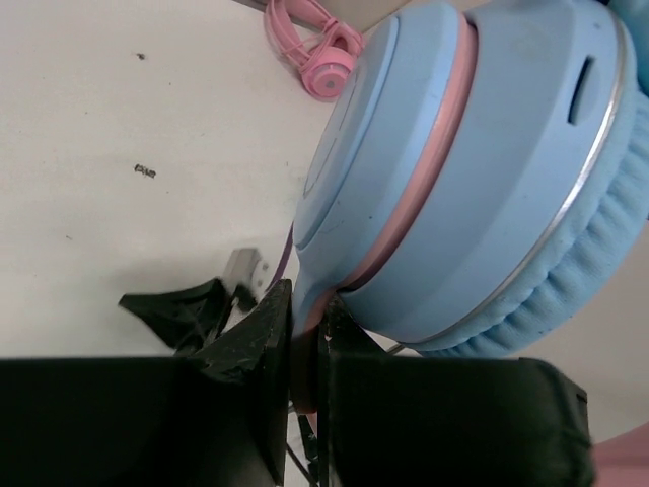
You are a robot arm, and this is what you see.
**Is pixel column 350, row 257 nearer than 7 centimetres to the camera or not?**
no

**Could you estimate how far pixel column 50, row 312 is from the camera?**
approx. 42.6 centimetres

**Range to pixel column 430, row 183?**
approx. 8.2 centimetres

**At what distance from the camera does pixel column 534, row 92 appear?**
approx. 7.4 centimetres

